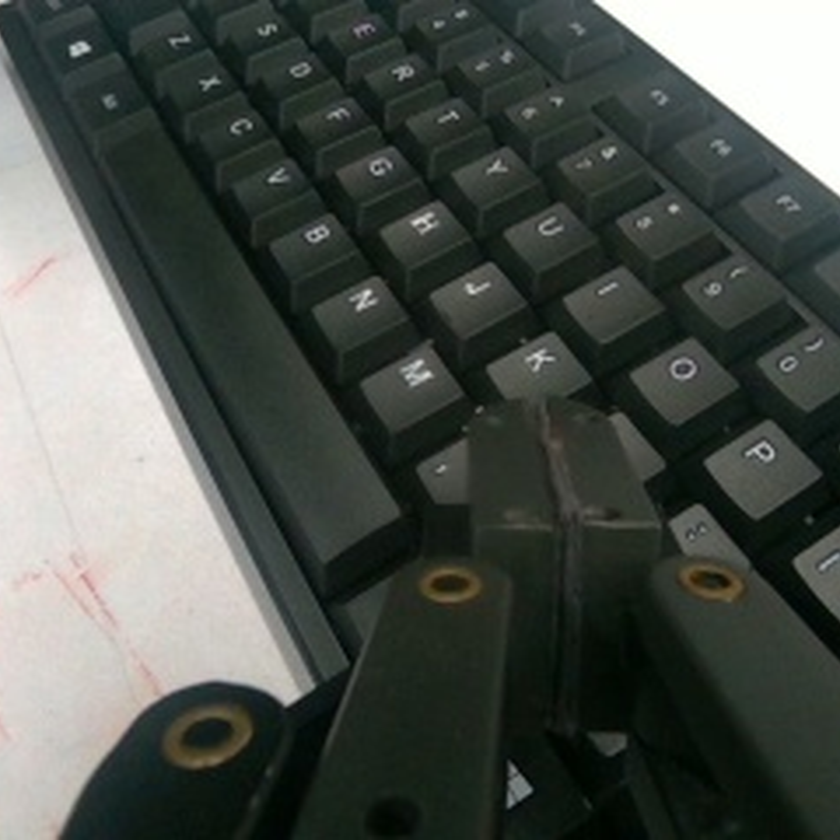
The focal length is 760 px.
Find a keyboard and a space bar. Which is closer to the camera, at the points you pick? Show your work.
Keyboard: pixel (435, 215), depth ≈ 14.6 cm
Space bar: pixel (334, 505), depth ≈ 11.9 cm
Compare the depths: 11.9 < 14.6
Closer to the camera: space bar
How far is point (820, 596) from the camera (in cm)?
10.5
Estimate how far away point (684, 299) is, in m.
0.133
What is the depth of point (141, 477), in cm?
14.3
